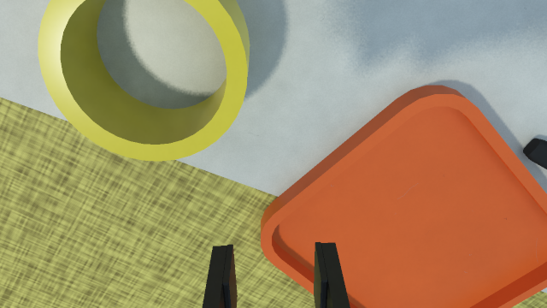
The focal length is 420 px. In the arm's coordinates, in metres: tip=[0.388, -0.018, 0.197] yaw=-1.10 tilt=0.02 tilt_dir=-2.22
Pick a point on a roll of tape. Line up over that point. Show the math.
Roll of tape: pixel (119, 110)
Spot straight below the gripper: (267, 101)
Error right in the image ≈ -0.082 m
Error up in the image ≈ 0.007 m (measured parallel to the ground, though from here the point appears below the landing spot)
Image right, in the arm's axes = (cos(yaw), sin(yaw)) = (cos(-1.10), sin(-1.10)) = (0.454, -0.891)
Image up, in the arm's axes = (-sin(yaw), cos(yaw)) = (0.891, 0.454)
Move = error right × image right + error up × image up = -0.082 × (0.454, -0.891) + 0.007 × (0.891, 0.454) = (-0.031, 0.076) m
Goal = tip + move = (0.388, -0.018) + (-0.031, 0.076) = (0.357, 0.058) m
Distance to move = √((-0.031)² + 0.076²) = 0.082 m
Lined up before the move (within 0.02 m)? 0.082 ≥ 0.02, so no
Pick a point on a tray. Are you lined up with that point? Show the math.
Tray: pixel (418, 211)
Spot straight below the gripper: (267, 101)
Error right in the image ≈ 0.103 m
Error up in the image ≈ -0.085 m
Image right, in the arm's axes = (cos(yaw), sin(yaw)) = (cos(-1.10), sin(-1.10)) = (0.454, -0.891)
Image up, in the arm's axes = (-sin(yaw), cos(yaw)) = (0.891, 0.454)
Move = error right × image right + error up × image up = 0.103 × (0.454, -0.891) + (-0.085) × (0.891, 0.454) = (-0.029, -0.130) m
Goal = tip + move = (0.388, -0.018) + (-0.029, -0.130) = (0.359, -0.148) m
Distance to move = √((-0.029)² + (-0.130)²) = 0.133 m
Lined up (within 0.02 m)? 0.133 ≥ 0.02, so no
